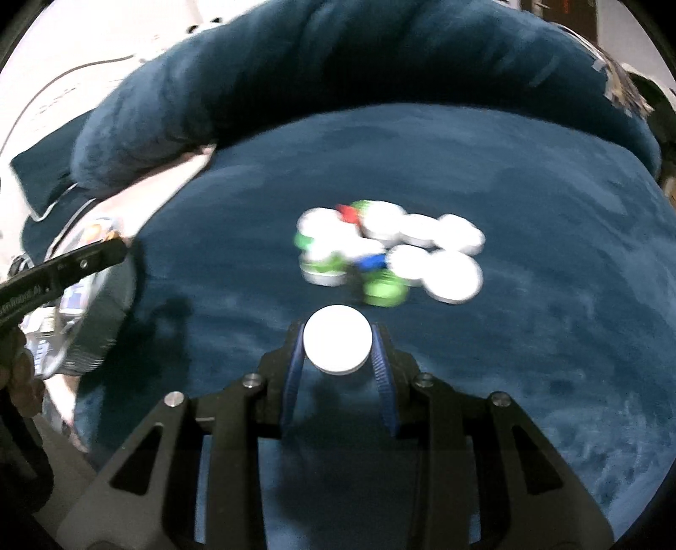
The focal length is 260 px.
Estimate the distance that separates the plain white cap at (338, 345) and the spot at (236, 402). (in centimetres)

5.4

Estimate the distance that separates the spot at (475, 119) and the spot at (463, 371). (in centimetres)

42.8

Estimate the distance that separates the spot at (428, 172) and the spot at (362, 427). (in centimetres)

27.3

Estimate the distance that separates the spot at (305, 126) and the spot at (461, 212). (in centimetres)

34.5

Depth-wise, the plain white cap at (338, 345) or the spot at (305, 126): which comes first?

plain white cap at (338, 345)

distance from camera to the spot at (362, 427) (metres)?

0.137

